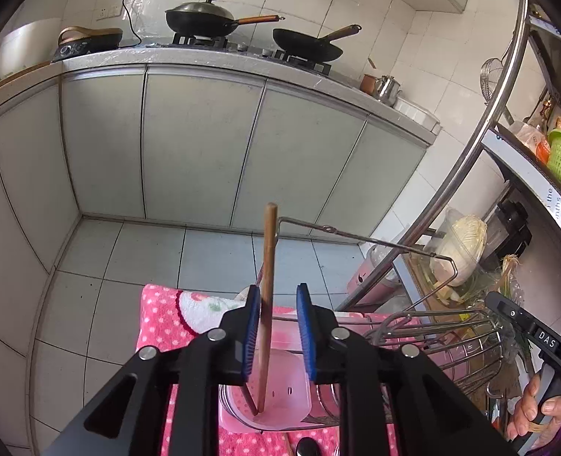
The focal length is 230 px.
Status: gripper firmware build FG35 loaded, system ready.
**Depth of the pale pink plastic holder seen at (281, 398) from the viewer?**
12.8 centimetres.

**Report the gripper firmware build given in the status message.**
FG35

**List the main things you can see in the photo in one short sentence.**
There are pans on a curved kitchen counter, pale cabinets, a metal rack, a pink plastic holder with a wooden-handled utensil, and a pink patterned cloth.

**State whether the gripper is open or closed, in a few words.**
The gripper is open.

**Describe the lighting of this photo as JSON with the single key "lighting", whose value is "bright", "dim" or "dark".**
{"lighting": "bright"}

**Estimate the distance from the camera to the pink dotted cloth seen at (162, 316).**
26.8 centimetres.

